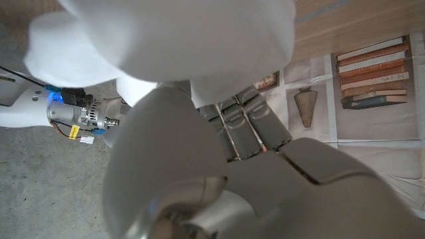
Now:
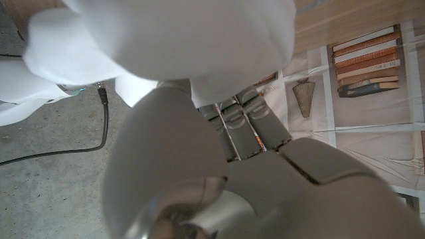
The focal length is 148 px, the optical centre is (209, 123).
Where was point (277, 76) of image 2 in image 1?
[279, 83]
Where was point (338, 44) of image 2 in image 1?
[343, 53]
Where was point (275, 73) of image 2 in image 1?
[276, 79]
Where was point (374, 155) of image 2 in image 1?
[379, 171]
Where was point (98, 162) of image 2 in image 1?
[90, 165]
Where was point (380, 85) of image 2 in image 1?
[387, 98]
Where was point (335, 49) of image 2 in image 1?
[339, 58]
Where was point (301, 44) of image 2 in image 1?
[305, 51]
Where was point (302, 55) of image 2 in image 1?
[305, 62]
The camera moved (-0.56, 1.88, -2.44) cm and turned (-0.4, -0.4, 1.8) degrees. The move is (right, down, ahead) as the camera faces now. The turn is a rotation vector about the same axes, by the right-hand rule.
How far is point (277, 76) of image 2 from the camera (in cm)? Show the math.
Same point in image 1: (279, 83)
Lens distortion: small
Without the rotation = (279, 83) rotated by (0.4, 0.4, -1.8) degrees = (279, 80)
Shift in y = 80 - 76 = 4 px, too small to triangulate
Estimated depth ~ 64.1 cm
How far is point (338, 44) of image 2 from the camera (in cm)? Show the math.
Same point in image 1: (343, 53)
Lens distortion: small, but non-square pixels can throw off triangulation
Estimated depth ~ 48.5 cm
